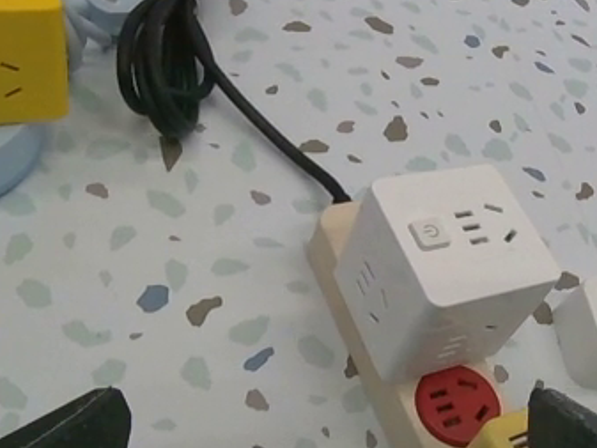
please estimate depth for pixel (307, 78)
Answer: Approximately 42.9 cm
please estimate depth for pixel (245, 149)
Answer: Approximately 38.0 cm
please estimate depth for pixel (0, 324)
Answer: Approximately 28.6 cm
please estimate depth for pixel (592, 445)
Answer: Approximately 10.1 cm
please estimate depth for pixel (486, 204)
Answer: Approximately 26.1 cm
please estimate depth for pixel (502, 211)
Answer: Approximately 26.0 cm
